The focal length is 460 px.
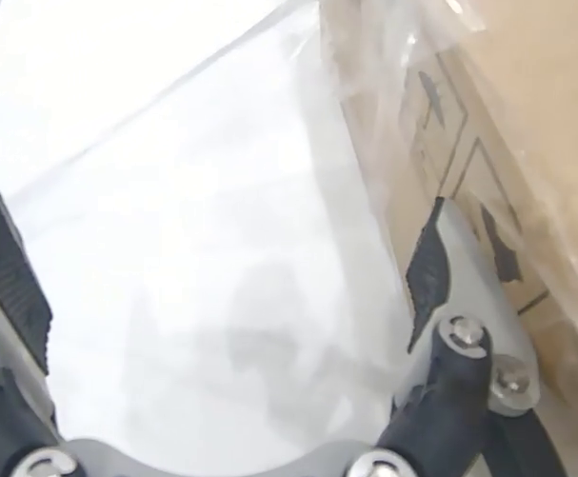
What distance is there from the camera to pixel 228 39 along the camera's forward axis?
31.8 cm

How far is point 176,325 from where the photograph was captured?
24.8cm

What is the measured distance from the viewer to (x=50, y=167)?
0.294 meters

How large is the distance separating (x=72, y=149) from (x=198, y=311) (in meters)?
0.152

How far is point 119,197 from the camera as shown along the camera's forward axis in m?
0.280

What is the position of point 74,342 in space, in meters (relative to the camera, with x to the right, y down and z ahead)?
(-0.120, 0.060, 0.249)

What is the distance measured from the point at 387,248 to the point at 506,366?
161 mm

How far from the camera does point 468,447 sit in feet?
0.256

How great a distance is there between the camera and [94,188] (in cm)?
28.4

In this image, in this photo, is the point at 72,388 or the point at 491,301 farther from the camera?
the point at 72,388

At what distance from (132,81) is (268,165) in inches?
5.10

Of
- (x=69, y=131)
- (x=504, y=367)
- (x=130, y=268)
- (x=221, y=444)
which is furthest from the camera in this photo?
(x=69, y=131)

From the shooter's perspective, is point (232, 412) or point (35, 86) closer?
point (232, 412)

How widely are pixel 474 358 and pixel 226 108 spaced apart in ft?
0.805

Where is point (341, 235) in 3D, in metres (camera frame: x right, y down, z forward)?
(0.028, -0.002, 0.257)

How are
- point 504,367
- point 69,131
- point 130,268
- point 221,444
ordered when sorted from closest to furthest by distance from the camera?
point 504,367 → point 221,444 → point 130,268 → point 69,131

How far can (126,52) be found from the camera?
12.83 inches

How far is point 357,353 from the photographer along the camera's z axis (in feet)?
0.772

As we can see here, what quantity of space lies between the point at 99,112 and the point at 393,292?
9.06 inches

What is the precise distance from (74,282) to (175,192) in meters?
0.082

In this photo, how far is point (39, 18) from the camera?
0.356 metres

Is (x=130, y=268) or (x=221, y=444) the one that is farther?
(x=130, y=268)

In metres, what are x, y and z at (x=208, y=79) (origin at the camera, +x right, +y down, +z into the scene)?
(-0.055, -0.112, 0.306)
